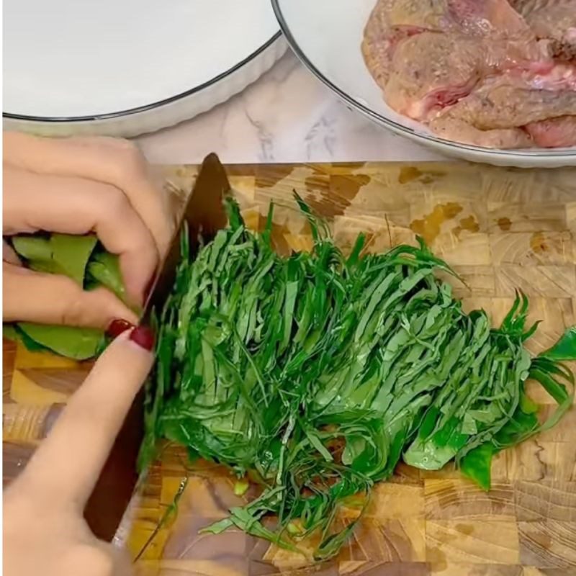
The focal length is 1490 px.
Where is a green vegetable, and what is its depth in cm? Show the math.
Position in the image: (82, 273)
Edges: (65, 355), (69, 235)
Apparent span = √((69 − 65)² + (355 − 235)²) = 120 px
Real span ≈ 5.1 cm
Distance from the camera = focal length × real span / apparent span = 1490 × 5.1 / 120 = 63.3 cm
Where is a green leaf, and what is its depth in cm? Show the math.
Position in the image: (65, 339)
Edges: (18, 327), (101, 346)
Apparent span = √((101 − 18)² + (346 − 327)²) = 85 px
Real span ≈ 3.6 cm
Distance from the camera = focal length × real span / apparent span = 1490 × 3.6 / 85 = 63.1 cm
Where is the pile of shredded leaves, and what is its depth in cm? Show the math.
Position in the image: (335, 375)
Edges: (158, 364), (572, 389)
Apparent span = √((572 − 158)² + (389 − 364)²) = 415 px
Real span ≈ 16.8 cm
Distance from the camera = focal length × real span / apparent span = 1490 × 16.8 / 415 = 60.3 cm
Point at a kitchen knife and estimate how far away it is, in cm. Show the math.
Position in the image: (162, 286)
Edges: (99, 536), (217, 156)
Apparent span = √((217 − 99)² + (536 − 156)²) = 398 px
Real span ≈ 15.8 cm
Distance from the camera = focal length × real span / apparent span = 1490 × 15.8 / 398 = 59.2 cm
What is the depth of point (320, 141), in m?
0.695
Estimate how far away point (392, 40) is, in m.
0.672
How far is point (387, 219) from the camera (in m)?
0.661
